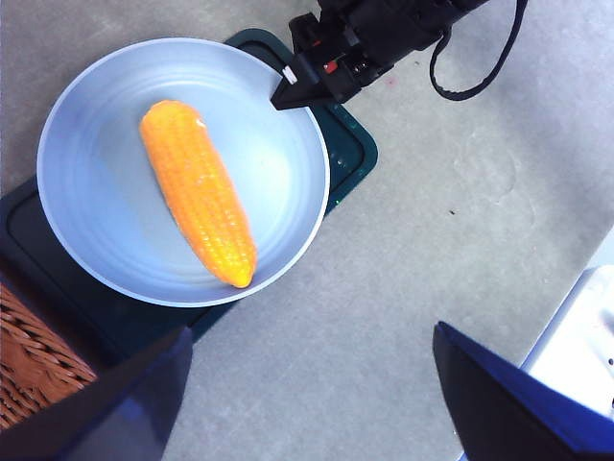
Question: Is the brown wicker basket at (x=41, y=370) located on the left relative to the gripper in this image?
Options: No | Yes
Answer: Yes

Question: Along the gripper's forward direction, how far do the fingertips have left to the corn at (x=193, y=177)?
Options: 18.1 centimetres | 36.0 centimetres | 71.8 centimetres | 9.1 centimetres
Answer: 18.1 centimetres

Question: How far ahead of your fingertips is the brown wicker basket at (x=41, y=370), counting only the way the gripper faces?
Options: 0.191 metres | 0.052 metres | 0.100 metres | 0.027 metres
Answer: 0.100 metres

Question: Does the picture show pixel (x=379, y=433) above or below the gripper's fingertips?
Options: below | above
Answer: below

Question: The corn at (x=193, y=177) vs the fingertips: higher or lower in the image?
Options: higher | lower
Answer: higher

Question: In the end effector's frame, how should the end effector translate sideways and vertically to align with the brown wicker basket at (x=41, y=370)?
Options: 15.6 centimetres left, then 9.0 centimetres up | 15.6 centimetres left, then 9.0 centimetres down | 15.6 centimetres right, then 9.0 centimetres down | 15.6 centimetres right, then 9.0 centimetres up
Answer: 15.6 centimetres left, then 9.0 centimetres down

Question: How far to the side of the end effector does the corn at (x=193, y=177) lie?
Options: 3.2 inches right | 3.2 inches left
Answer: 3.2 inches left

